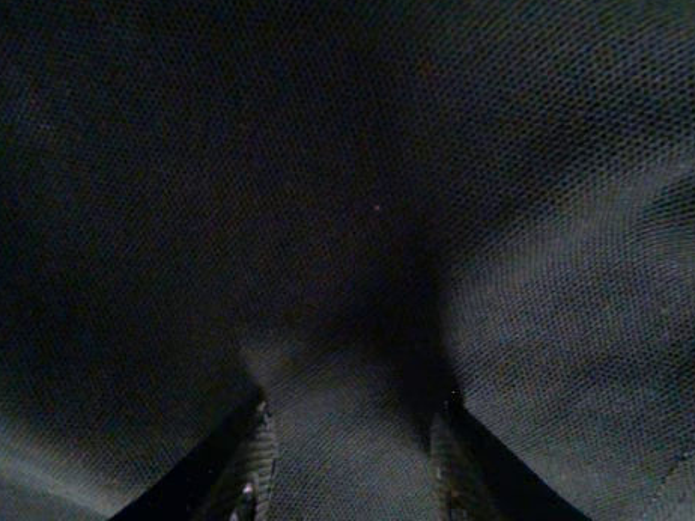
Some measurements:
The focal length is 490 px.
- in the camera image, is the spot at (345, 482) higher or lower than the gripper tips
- lower
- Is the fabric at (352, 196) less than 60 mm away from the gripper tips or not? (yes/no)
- yes
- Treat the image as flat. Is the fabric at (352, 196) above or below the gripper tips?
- above
